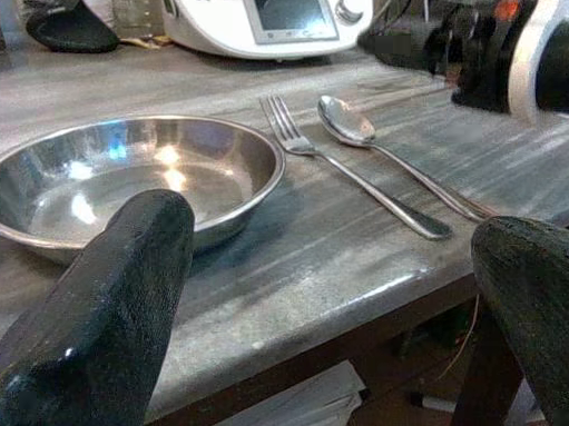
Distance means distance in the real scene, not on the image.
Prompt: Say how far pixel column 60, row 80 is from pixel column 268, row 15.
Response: 0.25 m.

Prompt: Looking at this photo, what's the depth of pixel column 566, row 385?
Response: 0.07 m.

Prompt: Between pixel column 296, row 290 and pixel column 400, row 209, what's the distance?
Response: 0.09 m.

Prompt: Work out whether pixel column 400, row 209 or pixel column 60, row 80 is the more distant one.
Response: Pixel column 60, row 80.

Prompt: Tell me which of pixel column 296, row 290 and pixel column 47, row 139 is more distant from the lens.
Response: Pixel column 47, row 139.

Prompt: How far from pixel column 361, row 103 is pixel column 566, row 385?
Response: 0.40 m.

